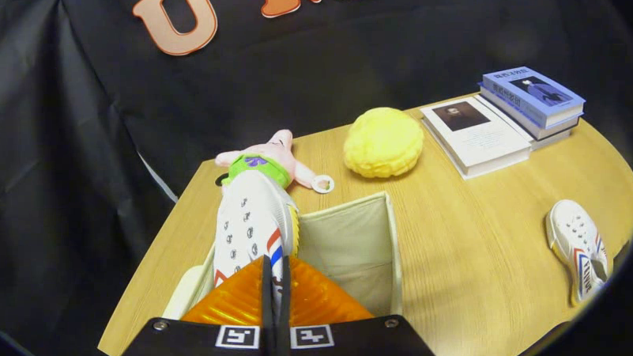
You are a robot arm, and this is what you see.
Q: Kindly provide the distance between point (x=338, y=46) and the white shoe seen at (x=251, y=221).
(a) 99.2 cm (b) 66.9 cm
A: b
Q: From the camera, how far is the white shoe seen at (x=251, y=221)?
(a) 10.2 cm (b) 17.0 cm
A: b
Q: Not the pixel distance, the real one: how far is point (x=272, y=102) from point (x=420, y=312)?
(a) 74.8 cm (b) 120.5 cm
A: a
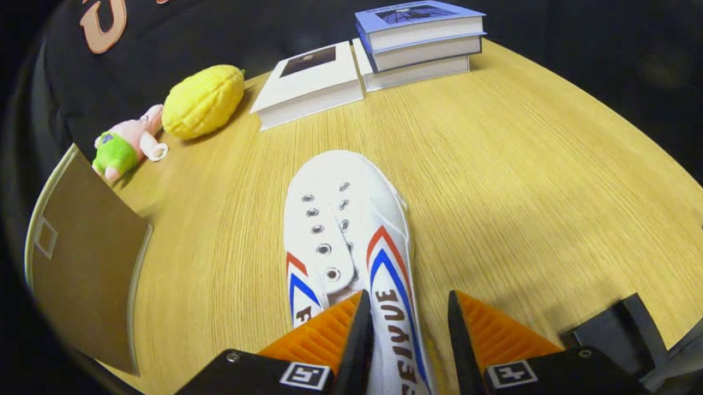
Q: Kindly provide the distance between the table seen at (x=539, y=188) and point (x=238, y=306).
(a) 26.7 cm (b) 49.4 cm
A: a
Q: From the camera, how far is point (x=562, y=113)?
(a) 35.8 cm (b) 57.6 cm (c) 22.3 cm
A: c
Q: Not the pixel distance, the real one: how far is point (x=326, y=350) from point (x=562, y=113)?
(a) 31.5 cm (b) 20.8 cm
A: a
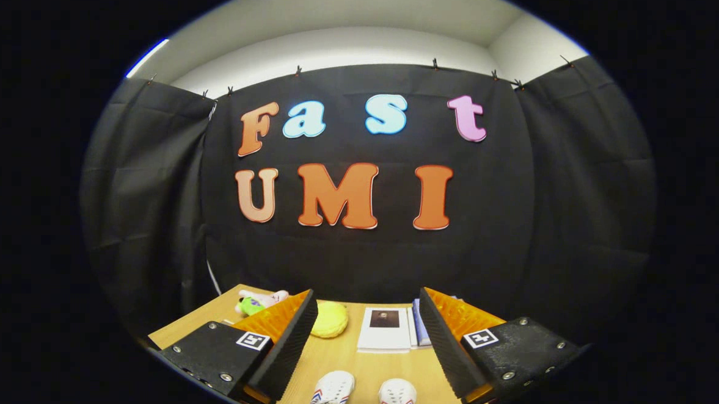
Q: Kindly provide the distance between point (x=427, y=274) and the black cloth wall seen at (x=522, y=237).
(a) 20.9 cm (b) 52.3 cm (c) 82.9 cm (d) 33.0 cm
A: b
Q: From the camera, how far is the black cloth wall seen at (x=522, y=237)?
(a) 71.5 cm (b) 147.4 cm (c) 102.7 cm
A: a
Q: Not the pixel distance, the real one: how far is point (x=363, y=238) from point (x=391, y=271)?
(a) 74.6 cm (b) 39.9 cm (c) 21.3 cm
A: c
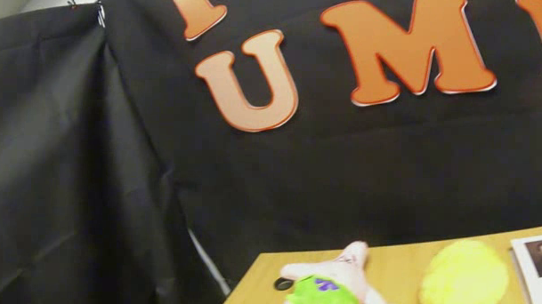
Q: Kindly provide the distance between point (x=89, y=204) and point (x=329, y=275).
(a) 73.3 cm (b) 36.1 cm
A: a
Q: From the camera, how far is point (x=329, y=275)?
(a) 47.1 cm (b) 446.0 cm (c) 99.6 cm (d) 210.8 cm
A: a
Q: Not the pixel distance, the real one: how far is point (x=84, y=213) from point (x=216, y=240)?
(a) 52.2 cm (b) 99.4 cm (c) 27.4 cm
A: a
